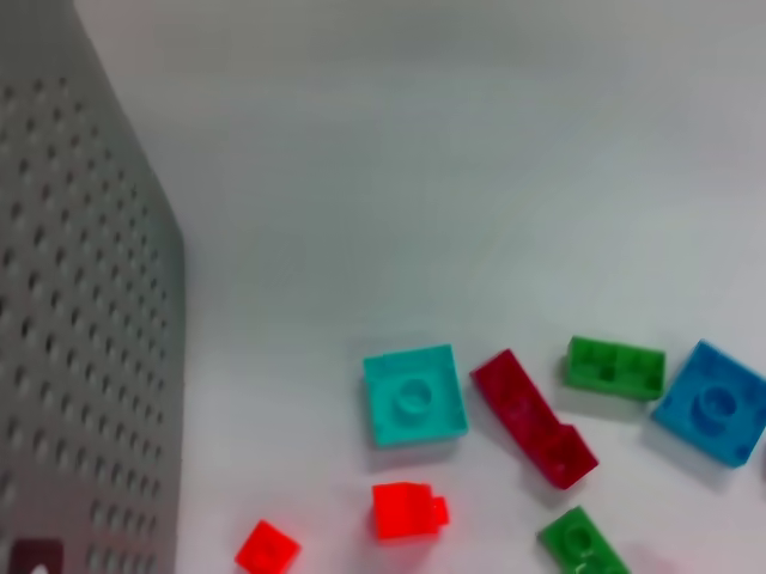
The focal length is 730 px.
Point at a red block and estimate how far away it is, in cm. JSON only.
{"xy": [554, 445], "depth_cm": 24.1}
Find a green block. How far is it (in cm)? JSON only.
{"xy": [628, 371], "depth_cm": 25.3}
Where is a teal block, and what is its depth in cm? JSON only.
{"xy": [413, 385], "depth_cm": 25.3}
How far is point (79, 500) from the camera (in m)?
0.164
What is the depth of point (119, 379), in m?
0.191
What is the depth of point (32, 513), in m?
0.145
